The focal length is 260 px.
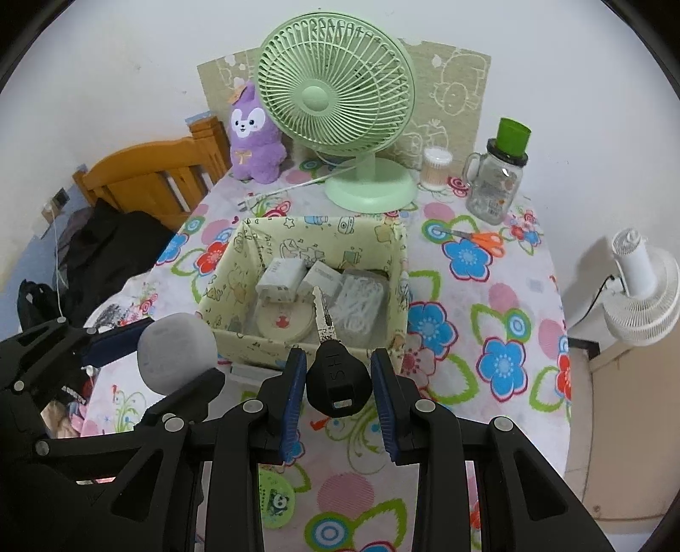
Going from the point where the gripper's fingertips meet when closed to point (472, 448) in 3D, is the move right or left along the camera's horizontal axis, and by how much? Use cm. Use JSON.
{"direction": "right", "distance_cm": 4.1}

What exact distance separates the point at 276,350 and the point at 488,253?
348 mm

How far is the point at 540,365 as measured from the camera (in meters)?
0.260

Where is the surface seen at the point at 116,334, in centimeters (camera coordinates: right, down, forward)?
(-12.5, 2.5, 10.7)

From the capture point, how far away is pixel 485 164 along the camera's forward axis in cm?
33.4

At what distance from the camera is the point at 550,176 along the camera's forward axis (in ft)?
1.287

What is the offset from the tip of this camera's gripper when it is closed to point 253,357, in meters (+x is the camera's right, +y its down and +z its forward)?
(-0.083, 0.029, 0.111)

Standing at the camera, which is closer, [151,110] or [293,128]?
[293,128]

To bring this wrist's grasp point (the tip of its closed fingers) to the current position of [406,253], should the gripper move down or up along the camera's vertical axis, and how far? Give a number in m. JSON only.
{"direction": "up", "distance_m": 0.073}

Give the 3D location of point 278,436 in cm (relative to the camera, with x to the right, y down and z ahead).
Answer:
(-1.8, 4.4, 6.9)

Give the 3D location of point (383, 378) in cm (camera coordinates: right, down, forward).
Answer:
(1.7, 3.3, 9.3)

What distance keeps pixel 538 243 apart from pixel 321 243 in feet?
1.289

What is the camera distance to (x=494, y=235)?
0.386 meters

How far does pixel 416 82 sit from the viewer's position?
1.133 ft

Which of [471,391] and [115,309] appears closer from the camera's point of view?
[471,391]

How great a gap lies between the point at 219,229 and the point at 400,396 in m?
0.454

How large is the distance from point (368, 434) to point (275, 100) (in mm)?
417

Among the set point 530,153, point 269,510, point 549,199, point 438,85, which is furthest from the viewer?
point 549,199

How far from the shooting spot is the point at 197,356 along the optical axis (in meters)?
0.118

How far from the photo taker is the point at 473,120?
372 millimetres

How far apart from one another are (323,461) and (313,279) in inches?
8.05

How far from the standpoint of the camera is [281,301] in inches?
12.27

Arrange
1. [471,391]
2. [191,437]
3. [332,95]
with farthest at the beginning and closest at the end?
[471,391] > [332,95] > [191,437]

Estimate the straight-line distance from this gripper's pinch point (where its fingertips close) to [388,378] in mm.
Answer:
41

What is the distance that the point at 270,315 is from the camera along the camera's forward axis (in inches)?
12.27

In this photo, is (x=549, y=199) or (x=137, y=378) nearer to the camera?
(x=137, y=378)

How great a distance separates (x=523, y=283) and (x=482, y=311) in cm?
10.1
